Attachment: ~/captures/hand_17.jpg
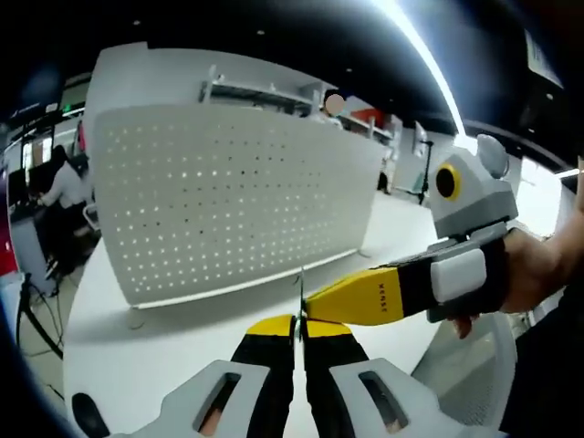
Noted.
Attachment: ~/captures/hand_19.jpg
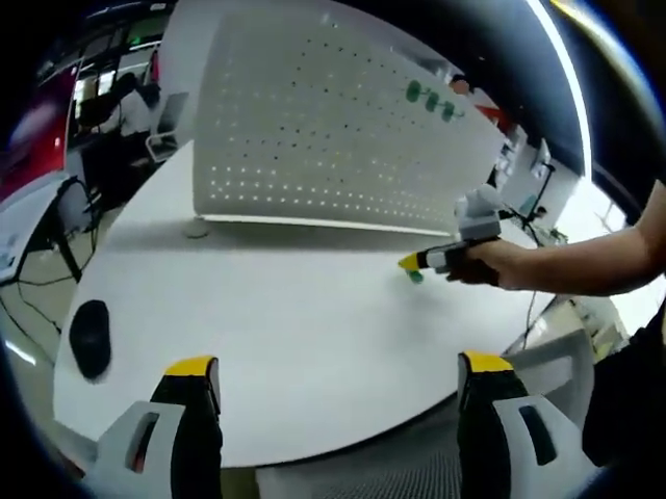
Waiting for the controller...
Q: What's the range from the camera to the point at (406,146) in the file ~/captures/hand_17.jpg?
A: 425.0cm.
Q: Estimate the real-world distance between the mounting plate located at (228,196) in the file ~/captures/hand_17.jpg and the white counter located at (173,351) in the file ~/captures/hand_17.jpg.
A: 29.4cm.
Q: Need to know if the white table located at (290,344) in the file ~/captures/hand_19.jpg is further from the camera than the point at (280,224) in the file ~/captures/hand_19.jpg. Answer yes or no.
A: No.
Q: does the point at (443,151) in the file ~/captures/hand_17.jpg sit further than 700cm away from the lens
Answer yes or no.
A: No.
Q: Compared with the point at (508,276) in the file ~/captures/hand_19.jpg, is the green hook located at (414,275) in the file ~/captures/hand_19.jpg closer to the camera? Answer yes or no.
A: No.
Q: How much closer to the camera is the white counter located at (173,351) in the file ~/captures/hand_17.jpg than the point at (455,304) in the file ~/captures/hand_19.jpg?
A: 14.8cm.
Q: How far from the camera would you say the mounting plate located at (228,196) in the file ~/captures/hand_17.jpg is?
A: 32.5cm.
